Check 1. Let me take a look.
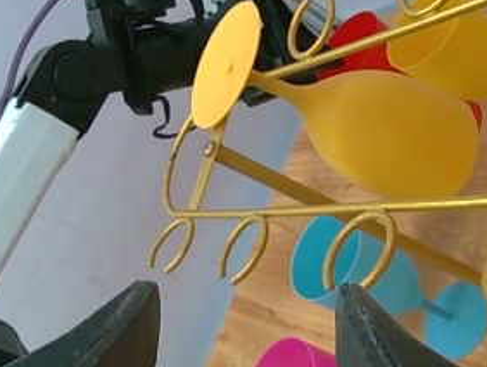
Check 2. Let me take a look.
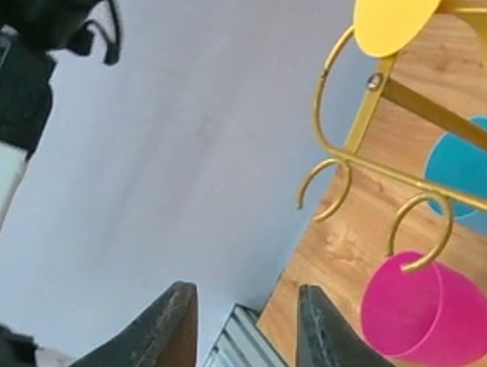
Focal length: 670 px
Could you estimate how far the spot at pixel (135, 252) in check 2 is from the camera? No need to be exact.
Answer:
I'd estimate 949 mm.
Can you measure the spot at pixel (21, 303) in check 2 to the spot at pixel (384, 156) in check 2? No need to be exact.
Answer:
522 mm
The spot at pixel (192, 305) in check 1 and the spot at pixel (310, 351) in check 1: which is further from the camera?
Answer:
The spot at pixel (192, 305) in check 1 is the more distant one.
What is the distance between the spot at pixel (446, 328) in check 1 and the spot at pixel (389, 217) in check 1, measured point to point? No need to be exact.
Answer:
Around 421 mm.
